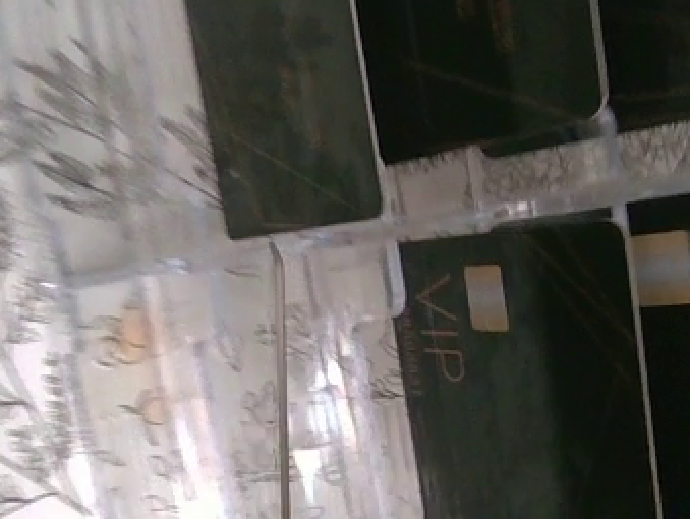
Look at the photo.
Question: What is the Euclidean distance between the surface at (391, 446) and the surface at (636, 436)? I need it in cm. Tell me briefly.
Answer: Somewhere around 8.4 cm.

Question: Estimate the distance from the camera to the surface at (161, 367). I need it in cm. Answer in a sentence.
Answer: The surface at (161, 367) sits about 18.5 cm away.

Question: With the surface at (636, 436) as zero, what's the depth of the surface at (72, 375)? I need it in cm. Answer in a sentence.
Answer: The surface at (72, 375) is 5.9 cm farther back.

